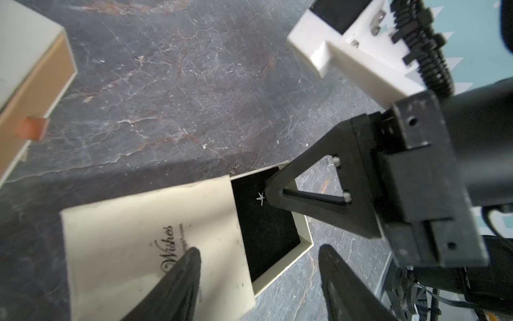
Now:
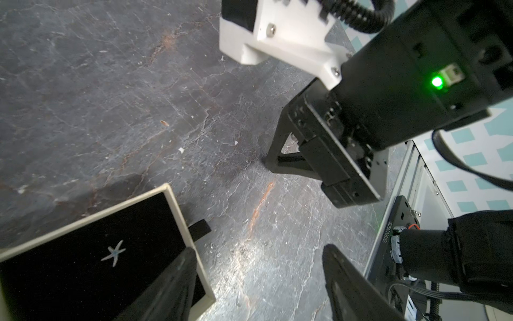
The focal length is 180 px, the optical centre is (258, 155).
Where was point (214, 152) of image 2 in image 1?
[295, 149]
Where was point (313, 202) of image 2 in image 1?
hidden
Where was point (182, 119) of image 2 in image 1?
[278, 120]
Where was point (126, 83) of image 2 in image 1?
[250, 88]
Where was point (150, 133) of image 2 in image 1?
[261, 125]
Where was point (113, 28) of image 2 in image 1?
[243, 48]
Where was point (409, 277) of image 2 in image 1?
[418, 283]
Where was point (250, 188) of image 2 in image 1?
[315, 180]
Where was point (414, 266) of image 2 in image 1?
[423, 273]
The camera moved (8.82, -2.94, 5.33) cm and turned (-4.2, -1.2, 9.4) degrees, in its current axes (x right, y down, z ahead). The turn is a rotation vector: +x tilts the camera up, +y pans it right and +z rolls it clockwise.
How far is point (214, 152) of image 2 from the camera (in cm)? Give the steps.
Same point in image 1: (295, 149)
Lens distortion: small
Without the rotation = (295, 149) rotated by (4.2, 1.2, -9.4) degrees = (297, 129)
Parallax in x = 297 - 214 = 83 px
Pixels from centre = 297 - 258 = 39 px
Depth = (focal length × move right - pixels from centre × move ahead) / parallax = (180 × 8.82 - 39 × 5.33) / 83 = (1587.6 - 207.87) / 83 = 1379.73 / 83 = 16.6 cm
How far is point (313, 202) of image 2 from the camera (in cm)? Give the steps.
Same point in image 1: hidden, so can't triangulate
Depth ≈ 21.9 cm
